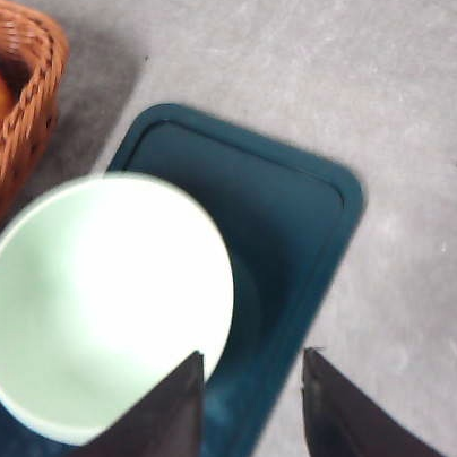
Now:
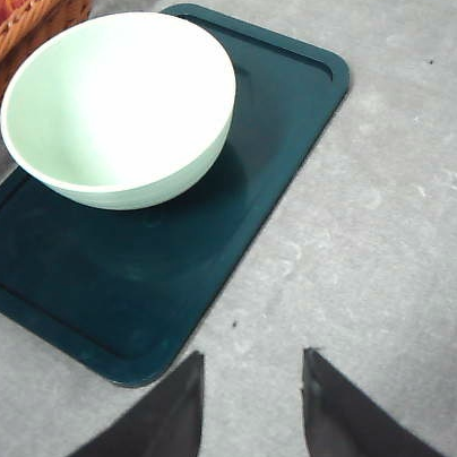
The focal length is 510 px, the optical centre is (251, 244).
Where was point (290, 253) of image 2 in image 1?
hidden
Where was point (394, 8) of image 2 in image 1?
[411, 85]
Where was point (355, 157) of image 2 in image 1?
[376, 304]
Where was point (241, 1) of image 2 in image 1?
[230, 87]
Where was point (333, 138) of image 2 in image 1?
[349, 278]
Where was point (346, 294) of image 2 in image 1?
out of view
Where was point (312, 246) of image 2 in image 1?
hidden
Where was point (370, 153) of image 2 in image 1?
[392, 297]
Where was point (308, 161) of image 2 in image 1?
[323, 311]
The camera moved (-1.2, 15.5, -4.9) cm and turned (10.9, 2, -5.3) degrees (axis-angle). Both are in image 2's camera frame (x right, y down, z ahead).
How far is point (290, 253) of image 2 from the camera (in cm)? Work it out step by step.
In image 1: hidden, so can't triangulate
Estimated depth ≈ 30.9 cm
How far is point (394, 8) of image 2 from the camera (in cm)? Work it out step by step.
In image 1: (411, 85)
Lens distortion: small
With the camera's turn undone = (411, 85) rotated by (-10.9, -2, 5.3) degrees = (395, 201)
Shift in y = 201 − 8 = 193 px
Pixels from centre = 201 − 244 = -43 px
Depth = (focal length × move down − pixels from centre × move ahead) ÷ shift = (510 × 15.5 − (-43) × (-4.9)) ÷ 193 = (7905 − 210.7) ÷ 193 = 7694.3 ÷ 193 = 39.9 cm
